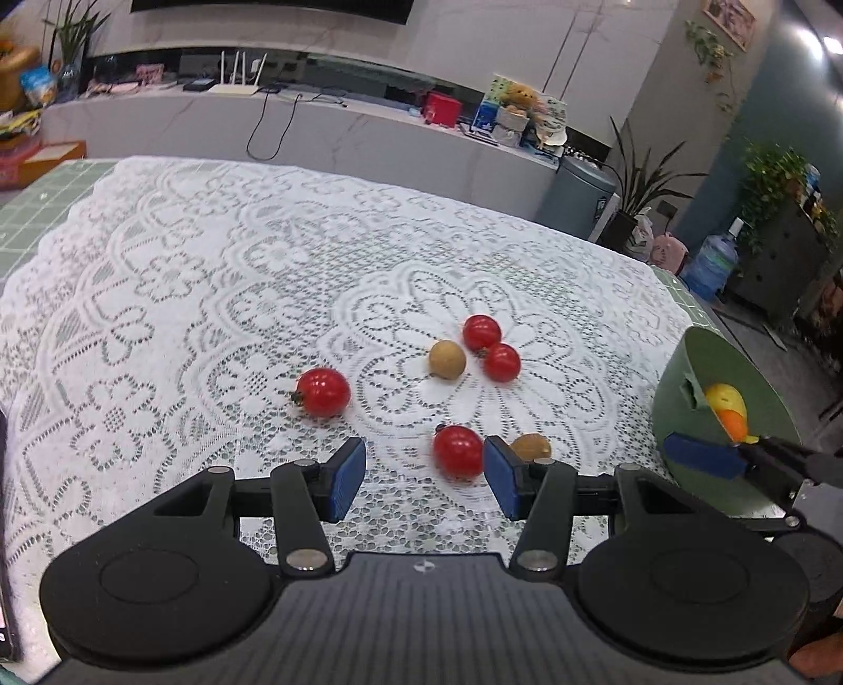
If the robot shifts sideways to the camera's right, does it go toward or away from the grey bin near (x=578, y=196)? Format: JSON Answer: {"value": "toward"}
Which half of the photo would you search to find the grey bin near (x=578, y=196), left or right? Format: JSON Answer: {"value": "right"}
